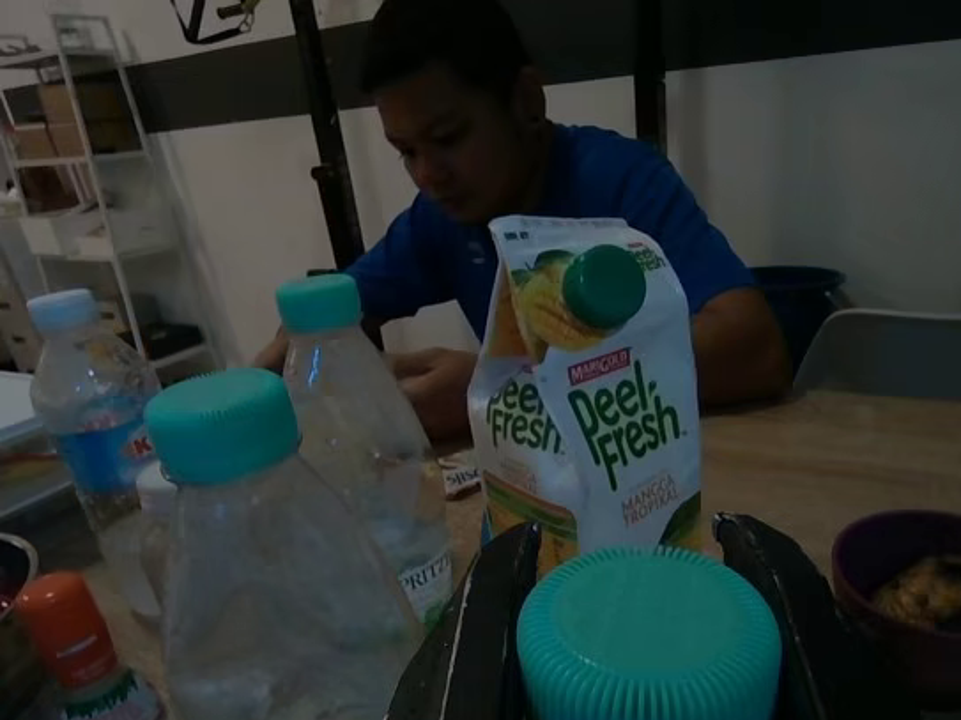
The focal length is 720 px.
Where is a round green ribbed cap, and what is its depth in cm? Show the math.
Location: (650, 650)
Edge pixels: (526, 684), (776, 684)
Apparent size = 776 - 526 = 250 px
Real size ~ 2.4 cm
Distance from the camera = focal length * real size / apparent size = 720 * 2.4 / 250 = 6.9 cm
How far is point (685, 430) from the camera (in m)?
0.301
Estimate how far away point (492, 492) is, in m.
0.306
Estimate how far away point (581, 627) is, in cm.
7.3
